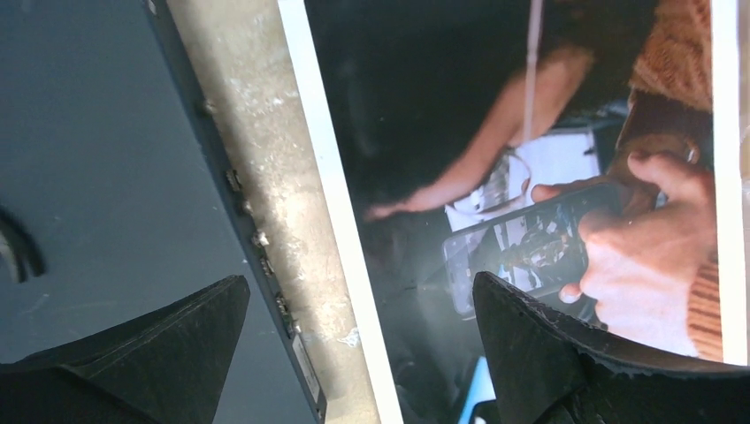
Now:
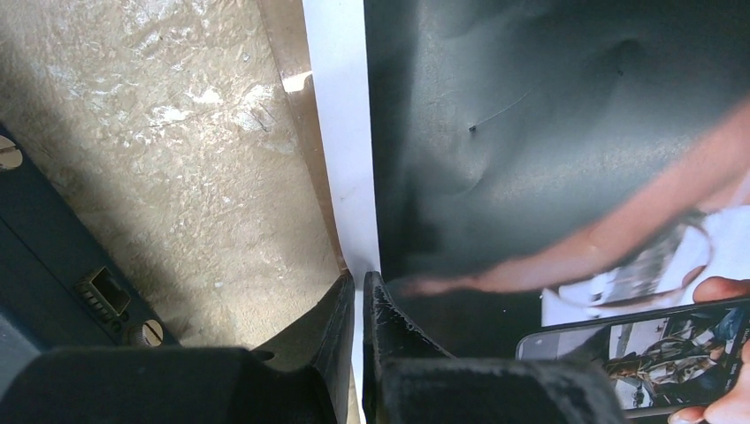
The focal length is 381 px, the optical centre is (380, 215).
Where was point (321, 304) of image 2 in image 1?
on the gripper
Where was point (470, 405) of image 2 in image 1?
on the gripper
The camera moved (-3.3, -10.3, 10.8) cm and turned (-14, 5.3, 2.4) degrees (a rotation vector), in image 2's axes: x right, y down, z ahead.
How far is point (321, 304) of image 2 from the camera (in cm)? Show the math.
Match in image 1: it moves with the camera, so can't triangulate
Depth ~ 10.7 cm
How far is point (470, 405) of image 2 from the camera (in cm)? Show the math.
Match in image 1: it moves with the camera, so can't triangulate
Depth ~ 3.0 cm
